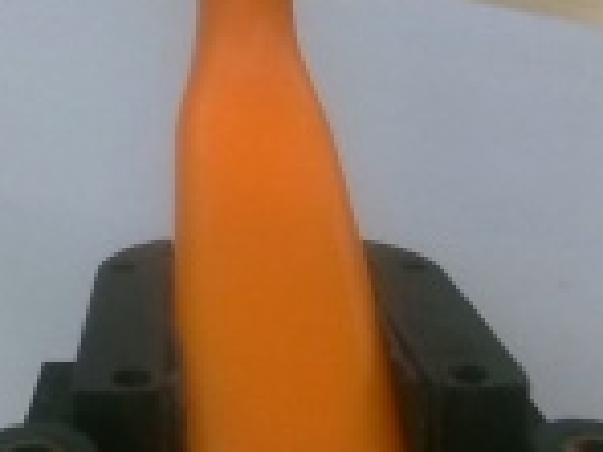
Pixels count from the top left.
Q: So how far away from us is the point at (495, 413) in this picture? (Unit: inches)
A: From where the picture was taken, the point at (495, 413) is about 3.1 inches away.
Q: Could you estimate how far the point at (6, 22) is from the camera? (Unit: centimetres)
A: The distance from the camera to the point at (6, 22) is 29.8 centimetres.
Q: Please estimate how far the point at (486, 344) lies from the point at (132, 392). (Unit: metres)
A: The point at (486, 344) and the point at (132, 392) sit about 0.033 metres from each other.
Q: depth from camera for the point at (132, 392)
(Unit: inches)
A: The point at (132, 392) has a depth from the camera of 2.9 inches.
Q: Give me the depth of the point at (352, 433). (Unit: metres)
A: The depth of the point at (352, 433) is 0.080 metres.
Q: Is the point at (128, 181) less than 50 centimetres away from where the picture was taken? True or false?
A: true
